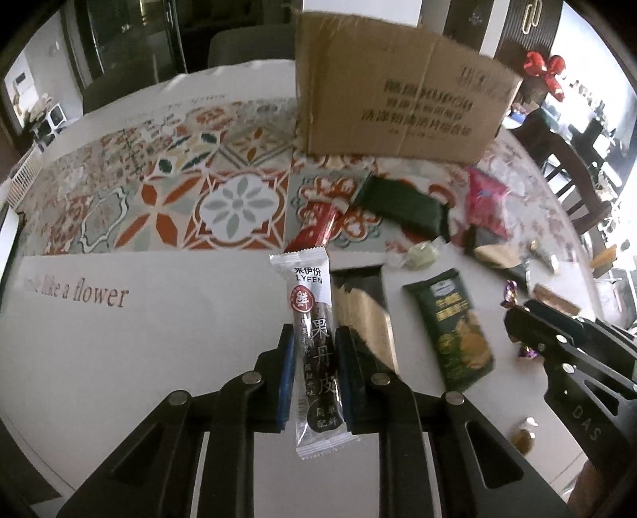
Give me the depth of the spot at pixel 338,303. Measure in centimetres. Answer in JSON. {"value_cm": 16.1}
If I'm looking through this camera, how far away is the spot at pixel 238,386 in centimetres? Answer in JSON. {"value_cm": 6.9}
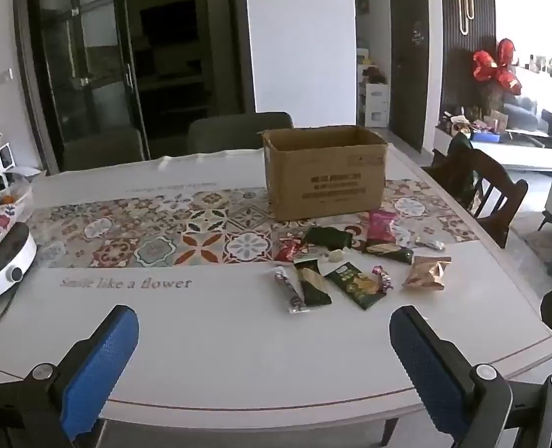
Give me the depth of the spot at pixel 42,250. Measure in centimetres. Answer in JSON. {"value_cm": 56.2}
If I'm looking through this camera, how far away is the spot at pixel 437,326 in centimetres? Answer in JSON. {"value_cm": 39.5}
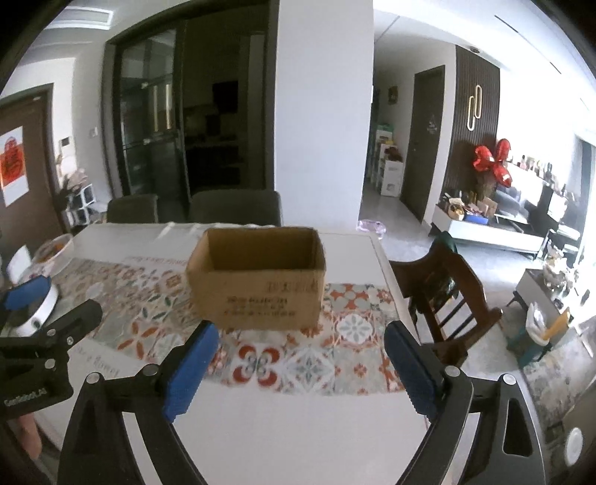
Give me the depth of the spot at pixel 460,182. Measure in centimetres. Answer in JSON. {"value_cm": 201.5}
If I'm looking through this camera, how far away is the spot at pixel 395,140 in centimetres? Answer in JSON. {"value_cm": 334.0}
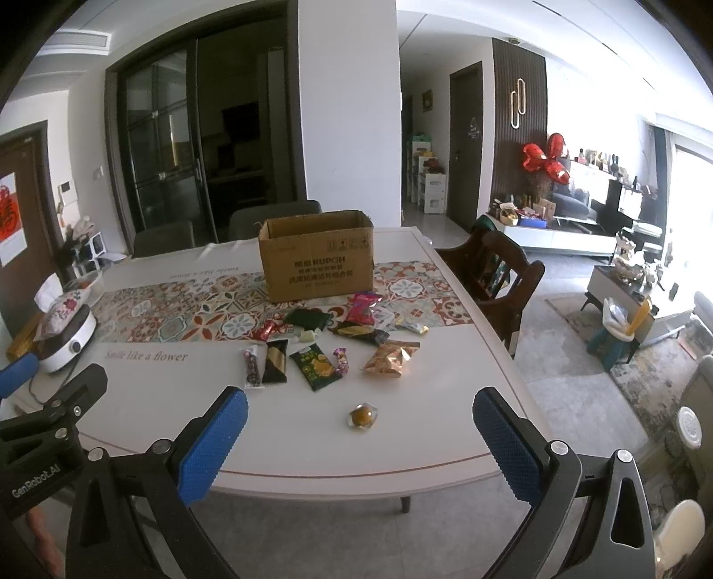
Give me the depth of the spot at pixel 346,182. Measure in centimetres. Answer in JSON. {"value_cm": 156.1}
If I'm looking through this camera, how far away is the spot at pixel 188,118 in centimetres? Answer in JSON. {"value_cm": 124.0}
